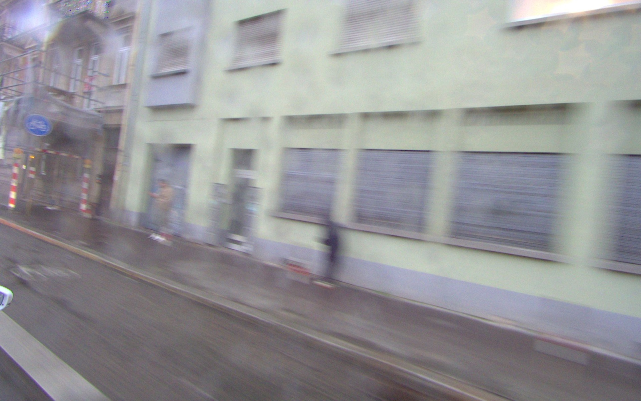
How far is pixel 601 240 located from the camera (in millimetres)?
4895

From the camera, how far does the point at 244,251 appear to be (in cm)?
855

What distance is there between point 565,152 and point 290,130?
5.65 meters

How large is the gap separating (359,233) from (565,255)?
348 centimetres

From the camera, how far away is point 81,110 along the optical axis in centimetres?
1195

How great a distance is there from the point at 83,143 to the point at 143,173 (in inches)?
136

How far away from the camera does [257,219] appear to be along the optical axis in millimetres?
8357

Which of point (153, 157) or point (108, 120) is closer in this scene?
point (153, 157)

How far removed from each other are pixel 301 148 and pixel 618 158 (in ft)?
19.4

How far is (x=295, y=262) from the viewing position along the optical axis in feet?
25.2

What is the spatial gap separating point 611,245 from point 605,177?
1002 mm

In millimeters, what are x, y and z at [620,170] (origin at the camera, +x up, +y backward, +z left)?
(572, -4994, -4532)

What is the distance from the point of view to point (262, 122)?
8.67 metres

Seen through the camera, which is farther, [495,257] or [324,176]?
[324,176]

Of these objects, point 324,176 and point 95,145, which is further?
point 95,145

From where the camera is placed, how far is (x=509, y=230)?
5.69m

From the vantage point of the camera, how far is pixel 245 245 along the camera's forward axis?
8496 millimetres

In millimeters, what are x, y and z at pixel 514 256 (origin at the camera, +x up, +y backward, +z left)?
(-750, -5428, -3173)

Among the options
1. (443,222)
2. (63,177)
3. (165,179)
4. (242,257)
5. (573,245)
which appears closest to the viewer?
(573,245)

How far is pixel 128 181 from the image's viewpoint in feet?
38.1

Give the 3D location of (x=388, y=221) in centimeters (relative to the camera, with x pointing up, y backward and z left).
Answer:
(-24, -679, -137)

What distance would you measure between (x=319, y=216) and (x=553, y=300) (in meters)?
4.63

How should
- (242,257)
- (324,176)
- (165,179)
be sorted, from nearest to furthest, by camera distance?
(324,176) < (242,257) < (165,179)
